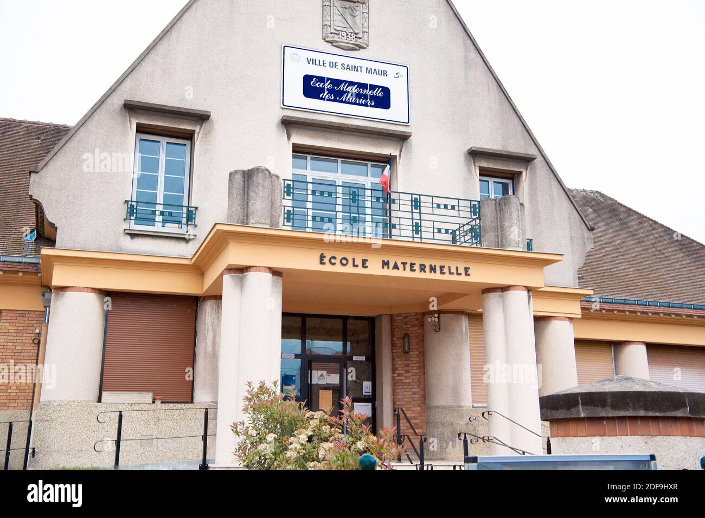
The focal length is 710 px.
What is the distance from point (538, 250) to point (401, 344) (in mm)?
3973

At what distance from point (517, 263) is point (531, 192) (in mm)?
4277

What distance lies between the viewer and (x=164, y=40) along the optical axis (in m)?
14.8

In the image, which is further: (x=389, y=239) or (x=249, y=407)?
(x=389, y=239)

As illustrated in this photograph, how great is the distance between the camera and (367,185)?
620 inches

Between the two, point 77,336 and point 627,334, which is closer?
point 77,336

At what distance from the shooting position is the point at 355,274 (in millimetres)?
12523

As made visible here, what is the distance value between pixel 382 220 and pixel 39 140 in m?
10.5

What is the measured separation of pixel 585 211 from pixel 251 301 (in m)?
15.7

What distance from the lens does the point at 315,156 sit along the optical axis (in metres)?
15.8

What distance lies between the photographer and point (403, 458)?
1555 centimetres

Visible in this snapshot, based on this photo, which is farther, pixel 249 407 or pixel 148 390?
pixel 148 390

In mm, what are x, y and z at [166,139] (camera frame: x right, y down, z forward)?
(-3882, -2499, 14797)

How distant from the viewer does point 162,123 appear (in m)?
14.4

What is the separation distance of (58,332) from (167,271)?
227 cm

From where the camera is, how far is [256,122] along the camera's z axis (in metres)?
15.1

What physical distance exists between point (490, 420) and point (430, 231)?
4.35m

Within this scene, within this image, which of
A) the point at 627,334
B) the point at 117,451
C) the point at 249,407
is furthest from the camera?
the point at 627,334

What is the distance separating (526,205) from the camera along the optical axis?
669 inches

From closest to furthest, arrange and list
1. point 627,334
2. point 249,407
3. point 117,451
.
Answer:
point 249,407 → point 117,451 → point 627,334

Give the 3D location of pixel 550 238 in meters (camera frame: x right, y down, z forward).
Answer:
(4.78, -0.49, 17.08)

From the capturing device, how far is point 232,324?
38.5ft

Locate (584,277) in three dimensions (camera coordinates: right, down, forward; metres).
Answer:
(6.35, 0.50, 19.41)
